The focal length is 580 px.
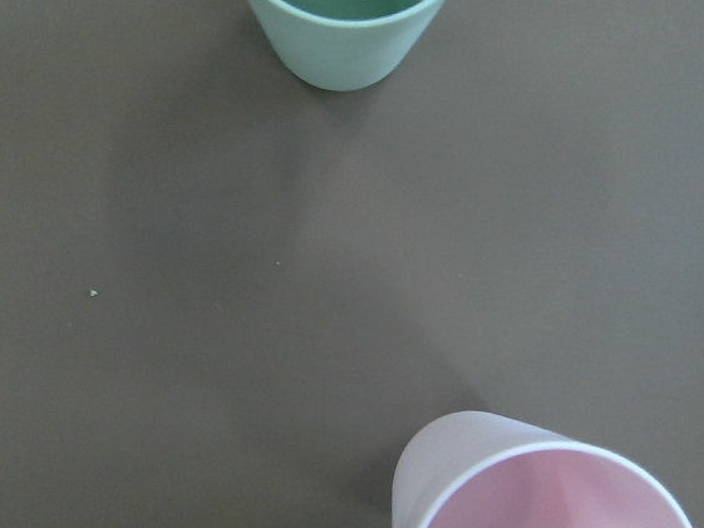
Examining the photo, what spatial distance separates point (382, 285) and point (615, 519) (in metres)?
0.125

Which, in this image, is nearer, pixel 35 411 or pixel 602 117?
pixel 35 411

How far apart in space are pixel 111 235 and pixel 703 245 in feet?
0.881

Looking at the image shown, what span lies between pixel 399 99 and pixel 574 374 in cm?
14.8

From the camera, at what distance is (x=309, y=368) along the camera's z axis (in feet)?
0.835

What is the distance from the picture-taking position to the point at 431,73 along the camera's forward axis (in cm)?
26.4

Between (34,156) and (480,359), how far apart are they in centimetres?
21.1

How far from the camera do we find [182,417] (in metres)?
0.249

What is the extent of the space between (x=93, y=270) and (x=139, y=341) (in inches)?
1.42

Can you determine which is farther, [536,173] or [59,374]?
[536,173]

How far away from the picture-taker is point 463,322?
0.262 meters

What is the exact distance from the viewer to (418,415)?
0.259 m

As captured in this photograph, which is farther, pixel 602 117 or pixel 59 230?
pixel 602 117

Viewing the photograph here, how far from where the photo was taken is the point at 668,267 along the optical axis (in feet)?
0.887

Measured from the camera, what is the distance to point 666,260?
271mm

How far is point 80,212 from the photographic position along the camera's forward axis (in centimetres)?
24.9

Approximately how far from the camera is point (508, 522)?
0.756 ft

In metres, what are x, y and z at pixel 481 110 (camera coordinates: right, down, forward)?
(0.059, -0.070, 0.265)

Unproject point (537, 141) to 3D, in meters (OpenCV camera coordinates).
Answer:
(0.085, -0.057, 0.267)

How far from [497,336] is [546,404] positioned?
0.038 m

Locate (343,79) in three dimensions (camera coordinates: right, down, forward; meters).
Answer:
(-0.004, -0.075, 0.237)
